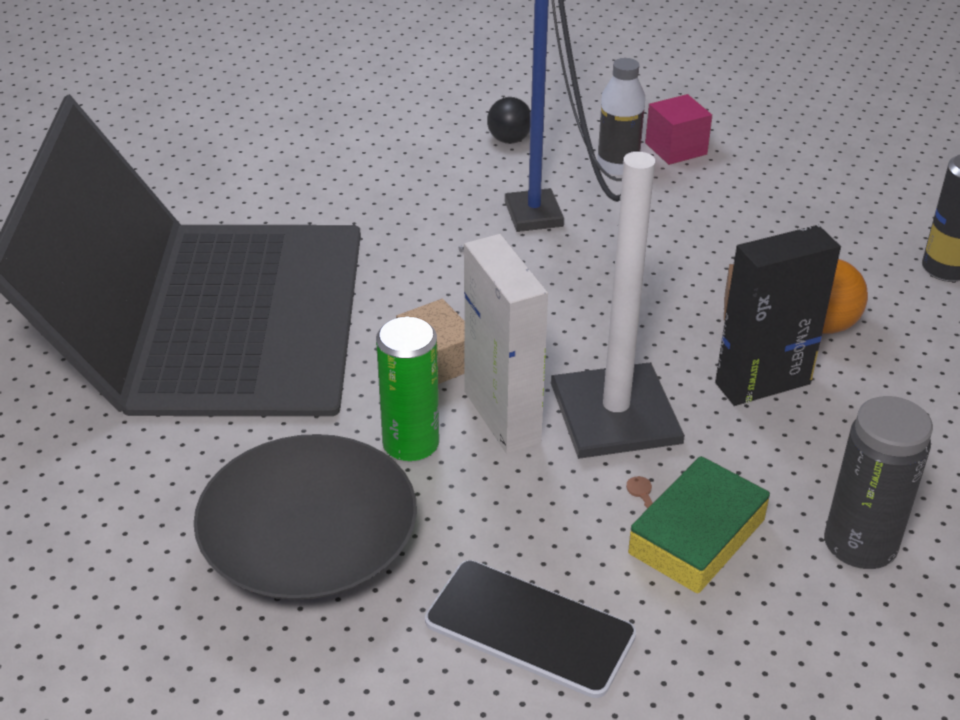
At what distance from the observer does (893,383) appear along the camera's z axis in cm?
131.2

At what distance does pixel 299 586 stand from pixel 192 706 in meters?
0.134

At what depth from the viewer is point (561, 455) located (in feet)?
4.050

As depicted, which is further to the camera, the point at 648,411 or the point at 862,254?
the point at 862,254

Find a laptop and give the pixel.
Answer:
(174,290)

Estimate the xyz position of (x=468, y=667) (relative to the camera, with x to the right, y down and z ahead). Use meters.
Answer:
(-0.009, 0.243, 1.053)

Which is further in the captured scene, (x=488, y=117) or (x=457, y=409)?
(x=488, y=117)

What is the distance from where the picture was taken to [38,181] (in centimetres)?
127.7

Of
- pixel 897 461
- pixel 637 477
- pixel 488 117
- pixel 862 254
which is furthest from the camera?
pixel 488 117

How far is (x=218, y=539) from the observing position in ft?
3.699

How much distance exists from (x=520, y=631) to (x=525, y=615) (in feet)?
0.055

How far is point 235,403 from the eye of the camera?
126.9 centimetres

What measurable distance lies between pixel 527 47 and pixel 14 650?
1.111 meters

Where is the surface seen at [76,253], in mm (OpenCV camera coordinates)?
(-389, -103, 1288)

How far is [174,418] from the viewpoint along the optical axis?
1270 millimetres

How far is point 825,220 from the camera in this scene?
1526 millimetres

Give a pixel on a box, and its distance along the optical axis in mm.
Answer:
(504,342), 1157 mm

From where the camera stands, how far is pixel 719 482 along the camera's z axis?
3.804 ft

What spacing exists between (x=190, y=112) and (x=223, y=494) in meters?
0.712
